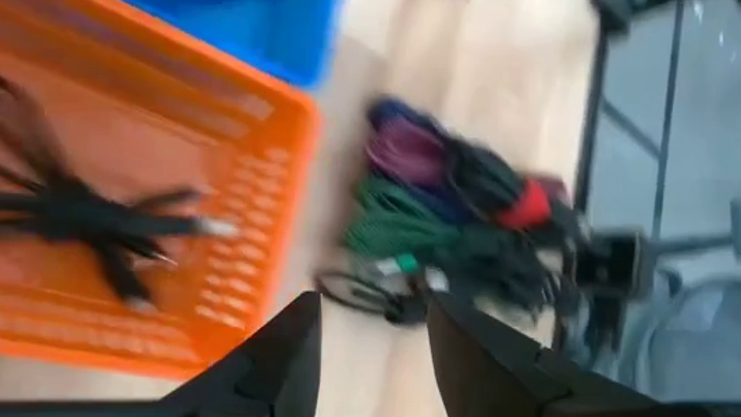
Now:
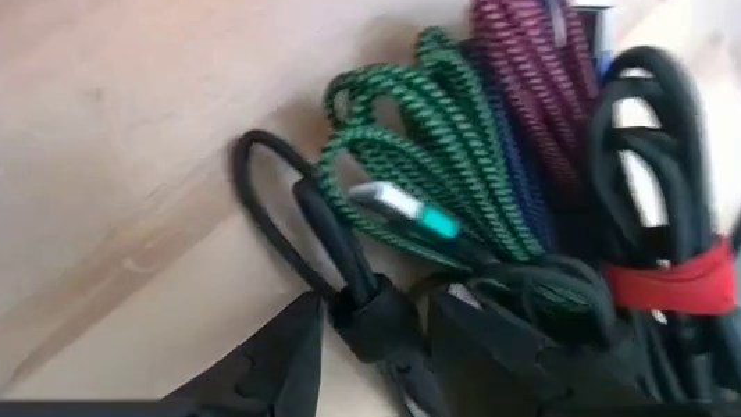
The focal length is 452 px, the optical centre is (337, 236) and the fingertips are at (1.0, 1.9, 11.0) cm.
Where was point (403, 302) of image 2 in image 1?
[418, 305]
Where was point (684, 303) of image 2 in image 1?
[526, 218]
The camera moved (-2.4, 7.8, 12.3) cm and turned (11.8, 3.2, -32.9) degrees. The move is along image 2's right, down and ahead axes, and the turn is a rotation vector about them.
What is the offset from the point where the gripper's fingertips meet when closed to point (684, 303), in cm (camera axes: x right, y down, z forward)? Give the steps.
Same point in image 1: (526, 218)
Lens distortion: small
With the camera's turn undone = (526, 218) rotated by (-11.8, -3.2, 32.9) degrees = (457, 407)
Disparity in x = 457 − 684 = -227 px
Pixels from centre = 457 − 337 = 120 px
Depth = (focal length × move right − pixels from centre × move ahead) / disparity = (452 × (-2.4) − 120 × 12.3) / (-227) = (-1084.8 − 1476) / (-227) = -2560.8 / (-227) = 11.3 cm
Right of the camera = (x − centre x) × depth / focal length = (684 − 337) × 11.3 / 452 = 8.7 cm
Down from the camera = (y − centre y) × depth / focal length = (303 − 236) × 11.3 / 452 = 1.7 cm
Offset = (right, down, depth) − fingertips = (8.7, 1.7, 11.3) − (1.0, 1.9, 11.0) = (7.7, -0.2, 0.3) cm
Is that point where the fingertips would close? no
